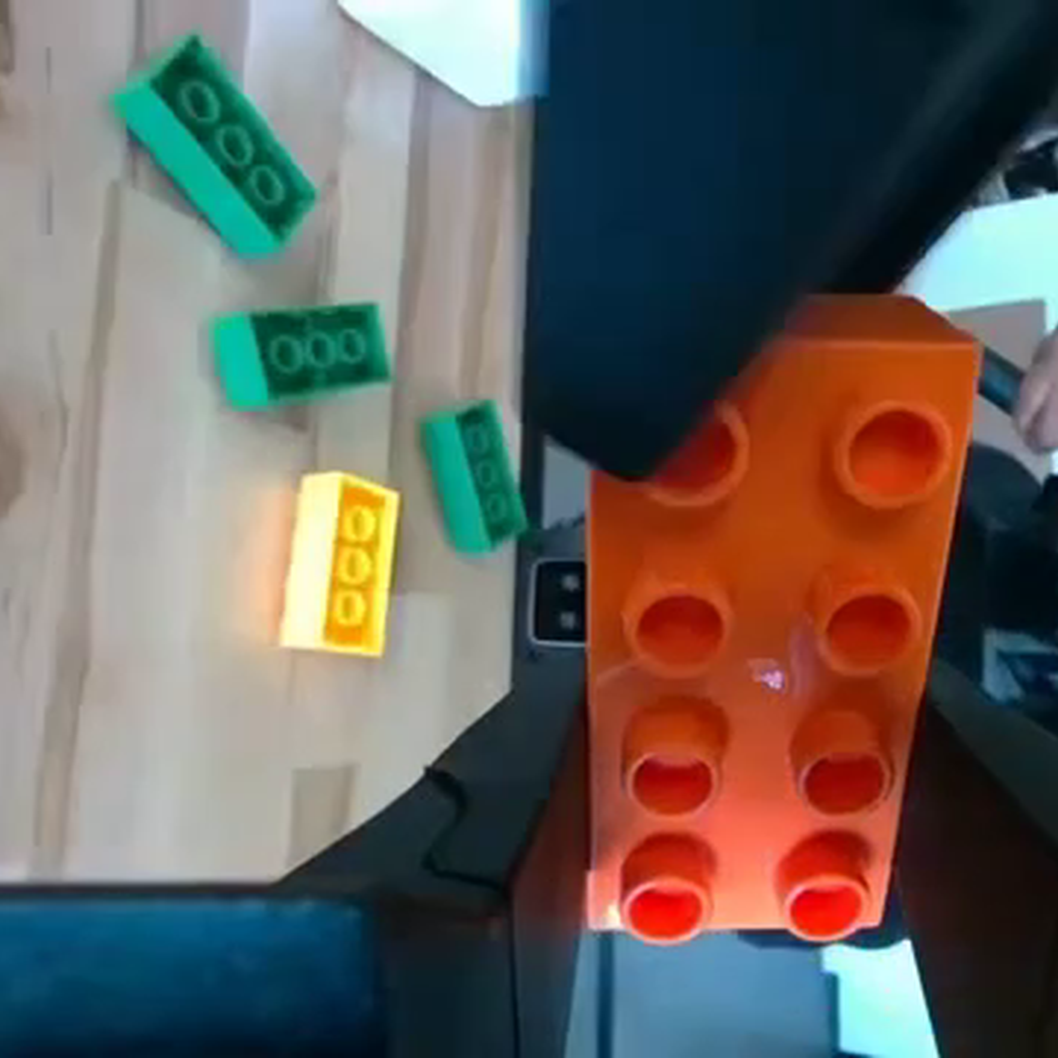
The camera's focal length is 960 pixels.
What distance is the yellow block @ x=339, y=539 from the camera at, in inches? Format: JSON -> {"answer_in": 14.0}
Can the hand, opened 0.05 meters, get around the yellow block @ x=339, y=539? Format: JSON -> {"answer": true}
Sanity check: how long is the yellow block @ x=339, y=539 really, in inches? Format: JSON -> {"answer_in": 2.6}
